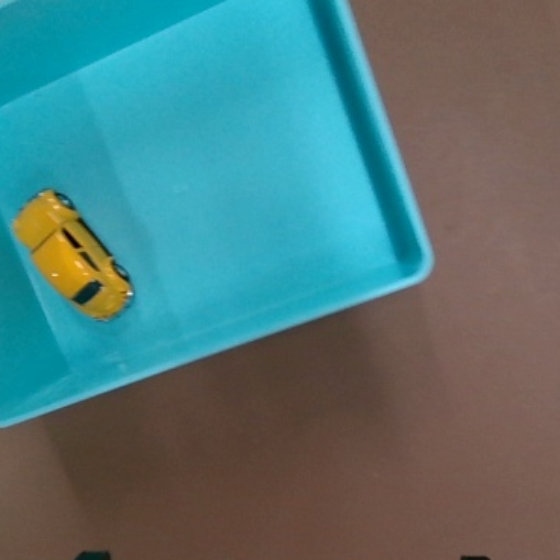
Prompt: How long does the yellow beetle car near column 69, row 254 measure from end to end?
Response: About 107 mm

